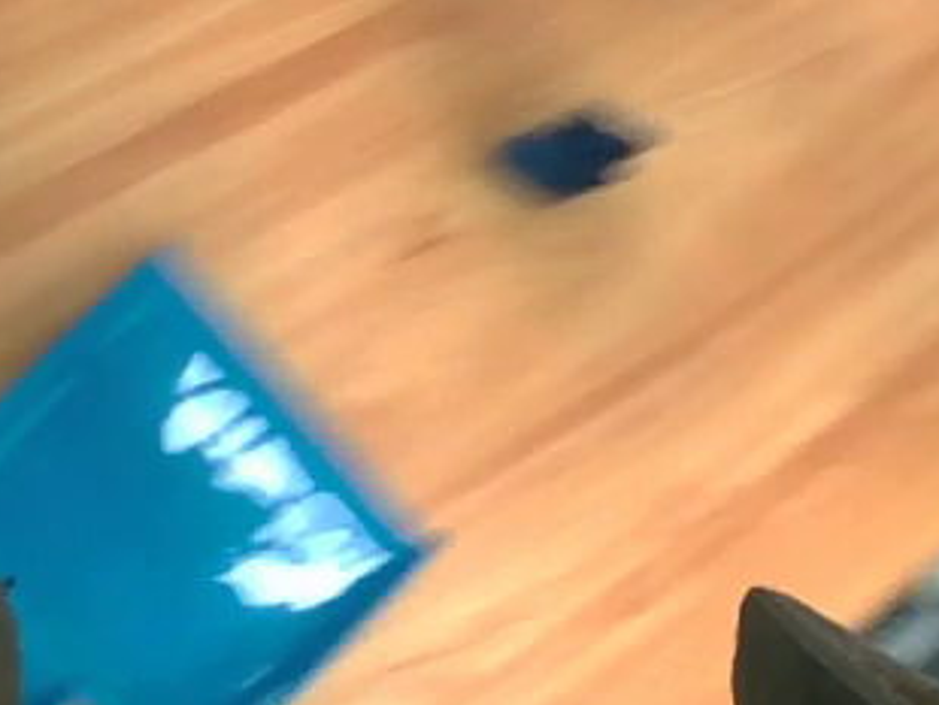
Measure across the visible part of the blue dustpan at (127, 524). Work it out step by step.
True span: about 12.1 cm
Edge pixels: (8, 391), (284, 701)
Span in the image = sqrt((284 - 8)^2 + (701 - 391)^2) = 415 px
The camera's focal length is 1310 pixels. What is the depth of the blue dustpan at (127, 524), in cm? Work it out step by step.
Depth = focal length * true span / span in the image = 1310 * 12.1 / 415 = 38.2 cm
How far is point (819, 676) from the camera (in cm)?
12.1
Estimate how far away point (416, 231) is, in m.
0.43
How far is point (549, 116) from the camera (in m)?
0.45
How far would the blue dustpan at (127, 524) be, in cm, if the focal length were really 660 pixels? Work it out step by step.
Depth = focal length * true span / span in the image = 660 * 12.1 / 415 = 19.2 cm
